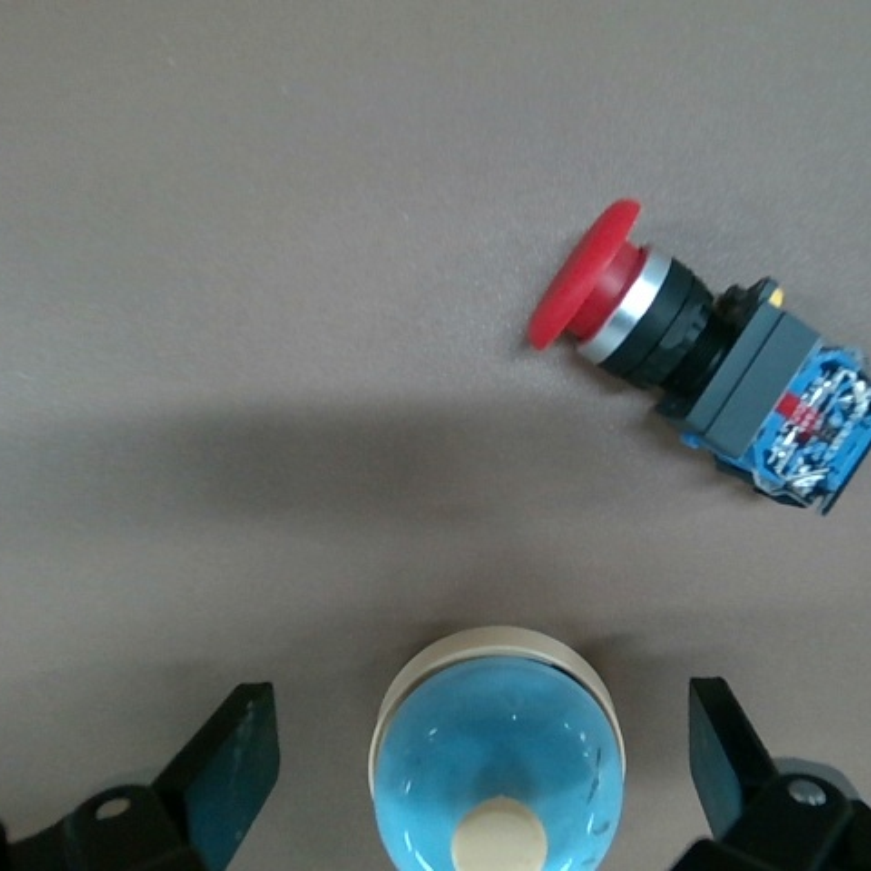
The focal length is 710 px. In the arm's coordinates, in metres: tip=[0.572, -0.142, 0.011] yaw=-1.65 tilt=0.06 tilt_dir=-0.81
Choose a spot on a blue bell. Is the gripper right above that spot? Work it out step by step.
Blue bell: pixel (498, 772)
Spot straight below the gripper: (482, 694)
Offset right in the picture ≈ 0.004 m
Offset up in the picture ≈ -0.012 m
Picture right, in the arm's axes = (cos(yaw), sin(yaw)) = (cos(-1.65), sin(-1.65)) = (-0.079, -0.997)
Picture up, in the arm's axes = (-sin(yaw), cos(yaw)) = (0.997, -0.079)
Move = offset right * picture right + offset up * picture up = 0.004 * (-0.079, -0.997) + (-0.012) * (0.997, -0.079) = (-0.012, -0.003) m
Target = tip + move = (0.572, -0.142) + (-0.012, -0.003) = (0.560, -0.145) m
Length of the move = sqrt((-0.012)^2 + (-0.003)^2) = 0.012 m
Lined up (within 0.02 m)? 0.012 < 0.02, so yes
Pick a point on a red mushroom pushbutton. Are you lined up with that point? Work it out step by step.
Red mushroom pushbutton: pixel (706, 354)
Spot straight below the gripper: (482, 694)
Offset right in the picture ≈ 0.050 m
Offset up in the picture ≈ 0.077 m
Picture right, in the arm's axes = (cos(yaw), sin(yaw)) = (cos(-1.65), sin(-1.65)) = (-0.079, -0.997)
Picture up, in the arm's axes = (-sin(yaw), cos(yaw)) = (0.997, -0.079)
Move = offset right * picture right + offset up * picture up = 0.050 * (-0.079, -0.997) + 0.077 * (0.997, -0.079) = (0.073, -0.056) m
Target = tip + move = (0.572, -0.142) + (0.073, -0.056) = (0.645, -0.198) m
Length of the move = sqrt(0.073^2 + (-0.056)^2) = 0.092 m
Lined up (within 0.02 m)? 0.092 >= 0.02, so no
